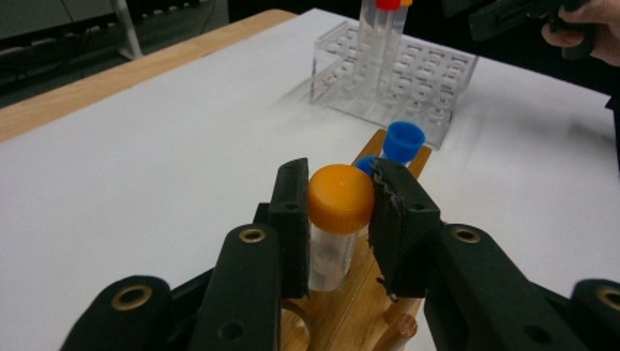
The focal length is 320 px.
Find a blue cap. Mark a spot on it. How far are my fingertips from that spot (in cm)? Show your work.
Where the fingertips would meet: at (337, 196), depth: about 11.4 cm
Blue cap: at (405, 138), depth: about 13.8 cm
Ahead = object depth - fingertip depth = 13.8 - 11.4 = 2.4 cm
Right of the fingertips: about 3.2 cm
Down from the fingertips: about -2.4 cm
Total distance = sqrt(ahead^2 + right^2 + down^2) = sqrt(2.4^2 + 3.2^2 + (-2.4)^2) = 4.7 cm
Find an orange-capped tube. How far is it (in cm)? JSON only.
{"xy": [341, 193], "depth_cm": 8.4}
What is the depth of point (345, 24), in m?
0.37
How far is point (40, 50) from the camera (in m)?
1.68
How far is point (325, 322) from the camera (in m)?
0.11
